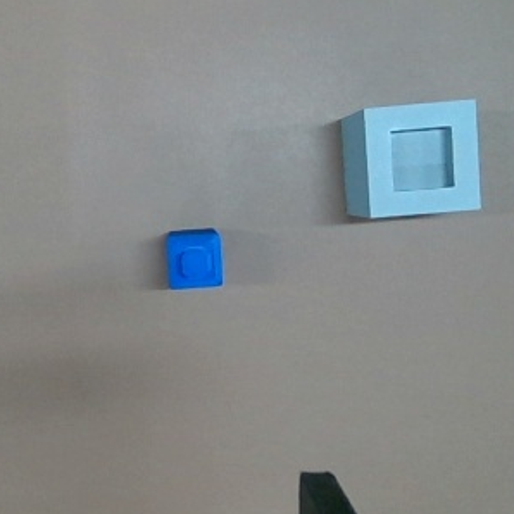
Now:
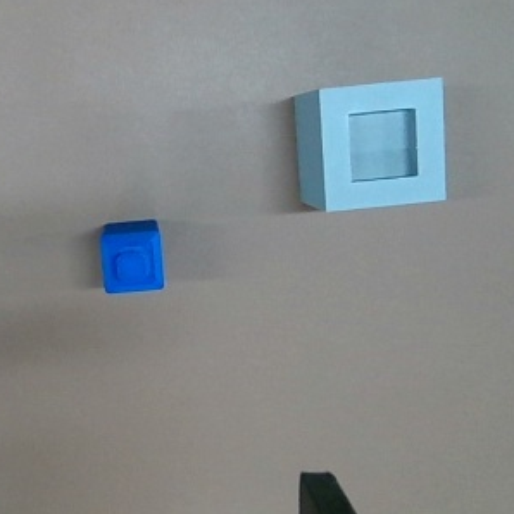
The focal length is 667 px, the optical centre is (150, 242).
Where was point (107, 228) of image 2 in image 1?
[172, 233]
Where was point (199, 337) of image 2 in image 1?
[252, 336]
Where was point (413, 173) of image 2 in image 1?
[450, 184]
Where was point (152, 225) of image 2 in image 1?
[212, 231]
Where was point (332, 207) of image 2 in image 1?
[375, 214]
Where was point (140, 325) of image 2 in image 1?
[198, 323]
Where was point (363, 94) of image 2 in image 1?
[403, 112]
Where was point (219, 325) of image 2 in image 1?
[271, 325]
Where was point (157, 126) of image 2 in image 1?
[218, 144]
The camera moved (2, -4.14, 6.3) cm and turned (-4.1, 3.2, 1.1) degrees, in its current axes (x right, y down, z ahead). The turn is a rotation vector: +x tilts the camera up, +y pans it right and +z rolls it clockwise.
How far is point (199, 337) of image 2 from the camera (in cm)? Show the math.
Match in image 1: (252, 336)
Lens distortion: small
With the camera's turn undone = (252, 336) rotated by (4.1, -3.2, -1.1) degrees = (215, 286)
Parallax in y = 286 - 337 = -51 px
Pixels from centre = 286 - 242 = 44 px
Depth = (focal length · move down - pixels from centre · move ahead) / parallax = (667 · (-4.14) - 44 · 6.3) / (-51) = (-2761.38 - 277.2) / (-51) = -3038.58 / (-51) = 59.6 cm
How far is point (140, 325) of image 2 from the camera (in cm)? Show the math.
Match in image 1: (198, 323)
Lens distortion: small
With the camera's turn undone = (198, 323) rotated by (4.1, -3.2, -1.1) degrees = (162, 274)
Parallax in y = 274 - 325 = -51 px
Pixels from centre = 274 - 242 = 32 px
Depth = (focal length · move down - pixels from centre · move ahead) / parallax = (667 · (-4.14) - 32 · 6.3) / (-51) = (-2761.38 - 201.6) / (-51) = -2962.98 / (-51) = 58.1 cm
